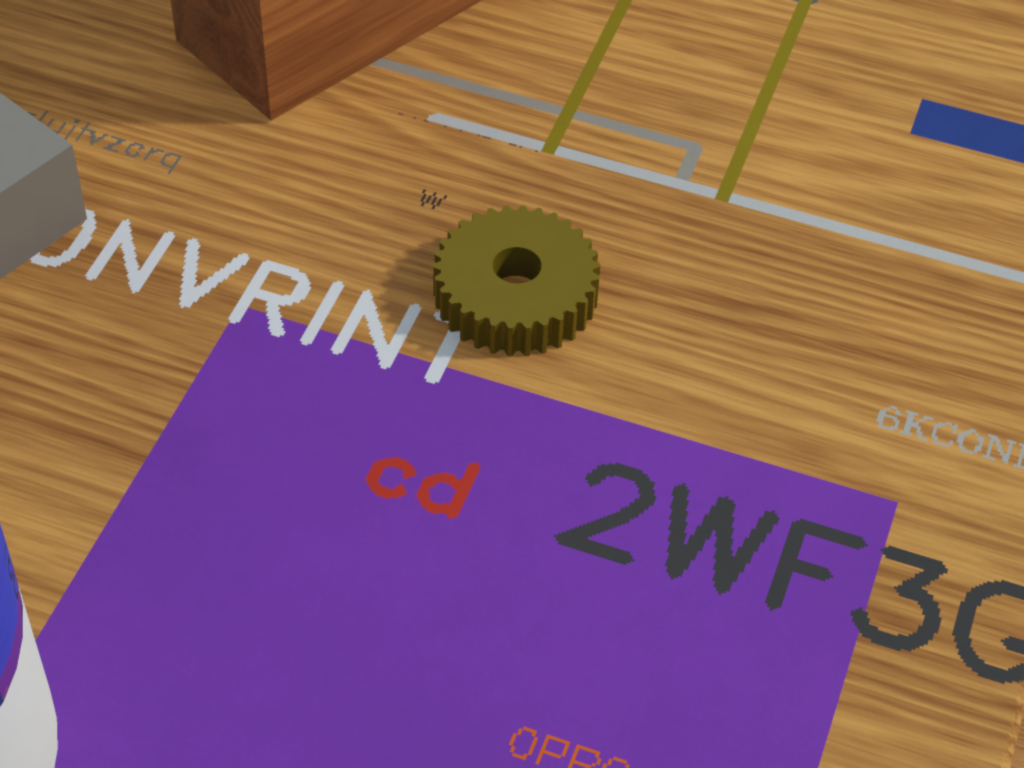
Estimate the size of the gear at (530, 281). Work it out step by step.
True size ~ 3.6 cm
Endpoints: (434, 281), (598, 281)
Size in pixels = 598 - 434 = 164 px
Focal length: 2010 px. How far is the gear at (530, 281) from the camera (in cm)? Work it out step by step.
Distance = focal length * true size / size in pixels = 2010 * 3.6 / 164 = 44.1 cm
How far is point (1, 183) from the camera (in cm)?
44.1
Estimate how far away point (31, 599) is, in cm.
40.1
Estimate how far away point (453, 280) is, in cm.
44.6
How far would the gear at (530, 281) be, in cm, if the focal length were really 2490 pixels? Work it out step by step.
Distance = focal length * true size / size in pixels = 2490 * 3.6 / 164 = 54.7 cm
